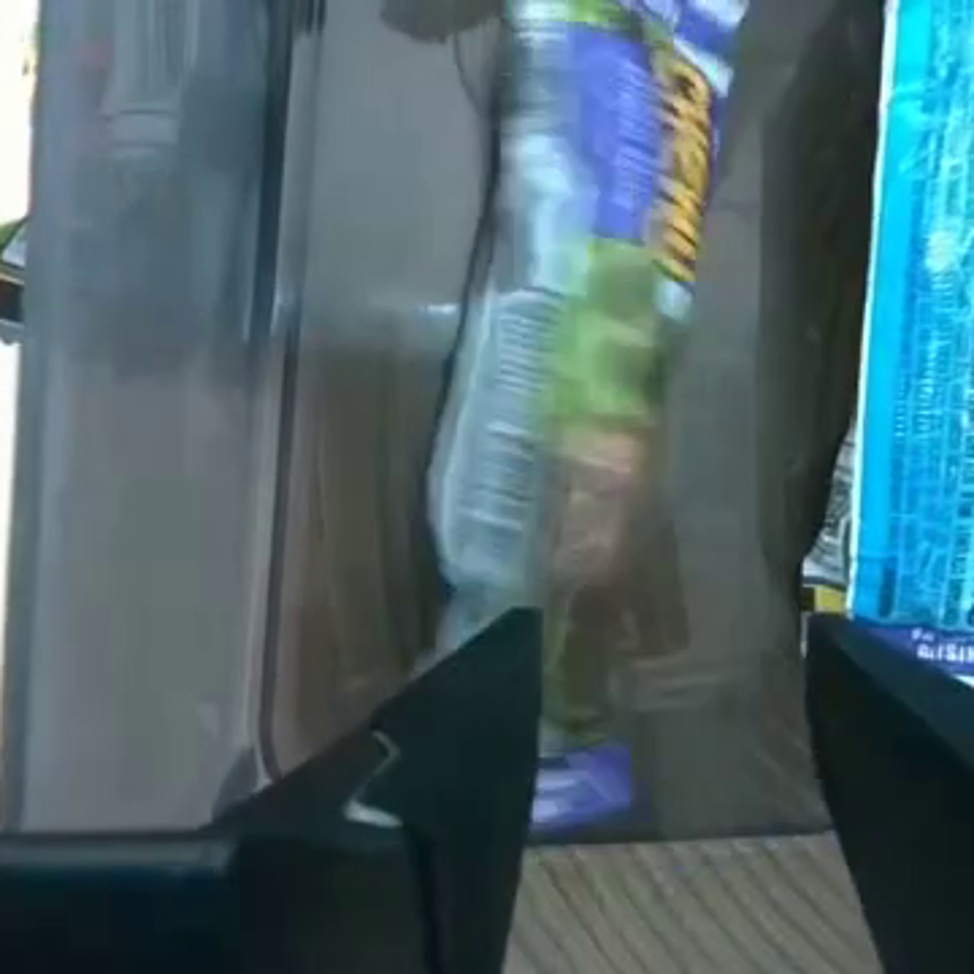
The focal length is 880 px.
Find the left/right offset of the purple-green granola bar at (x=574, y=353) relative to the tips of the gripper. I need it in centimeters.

1.3 to the left

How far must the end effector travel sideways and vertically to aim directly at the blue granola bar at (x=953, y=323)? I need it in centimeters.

4.4 to the right / 3.5 up

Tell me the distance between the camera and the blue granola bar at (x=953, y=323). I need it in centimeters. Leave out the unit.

13.1

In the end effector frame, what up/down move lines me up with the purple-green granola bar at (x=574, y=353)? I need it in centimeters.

3.2 up

